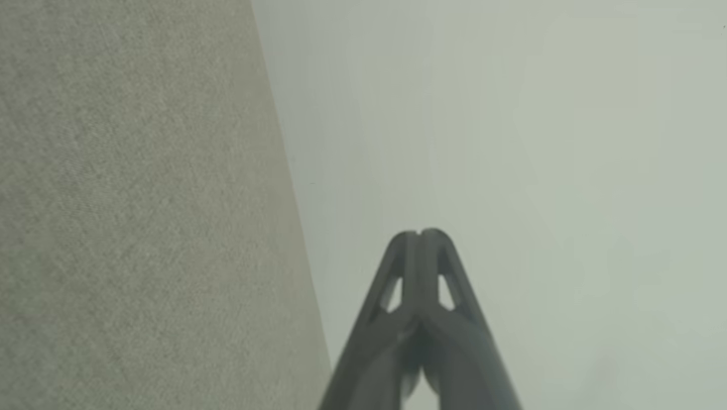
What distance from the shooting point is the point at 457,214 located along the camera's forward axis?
690 millimetres

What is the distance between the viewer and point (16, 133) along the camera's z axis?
166mm

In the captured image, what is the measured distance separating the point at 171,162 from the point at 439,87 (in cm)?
41.1

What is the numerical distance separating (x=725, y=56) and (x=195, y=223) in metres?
0.58

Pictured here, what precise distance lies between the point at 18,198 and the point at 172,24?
0.11 m

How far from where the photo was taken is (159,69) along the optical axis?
232mm

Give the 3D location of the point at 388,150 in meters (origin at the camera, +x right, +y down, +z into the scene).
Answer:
(0.034, -0.070, 0.652)

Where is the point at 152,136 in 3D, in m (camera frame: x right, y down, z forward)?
(-0.089, -0.029, 0.228)

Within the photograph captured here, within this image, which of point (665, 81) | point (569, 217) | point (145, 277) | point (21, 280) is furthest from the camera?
point (569, 217)

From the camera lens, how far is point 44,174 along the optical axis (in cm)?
17.5

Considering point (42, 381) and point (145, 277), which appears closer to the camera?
point (42, 381)

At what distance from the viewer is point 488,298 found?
757mm

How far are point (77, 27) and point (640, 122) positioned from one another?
0.58 metres

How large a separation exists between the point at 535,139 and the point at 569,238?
0.562 feet

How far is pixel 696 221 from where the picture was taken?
24.63 inches

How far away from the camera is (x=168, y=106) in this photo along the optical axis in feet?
0.79

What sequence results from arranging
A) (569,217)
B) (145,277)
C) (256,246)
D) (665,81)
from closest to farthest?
(145,277)
(256,246)
(665,81)
(569,217)

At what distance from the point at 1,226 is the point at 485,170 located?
554 millimetres

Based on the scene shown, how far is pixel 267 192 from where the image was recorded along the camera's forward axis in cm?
35.7

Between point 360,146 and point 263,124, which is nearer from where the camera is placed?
point 263,124

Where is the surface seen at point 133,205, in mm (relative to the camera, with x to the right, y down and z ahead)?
(-92, 0, 215)

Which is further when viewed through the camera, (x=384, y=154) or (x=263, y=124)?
(x=384, y=154)

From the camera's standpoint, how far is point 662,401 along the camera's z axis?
0.83m
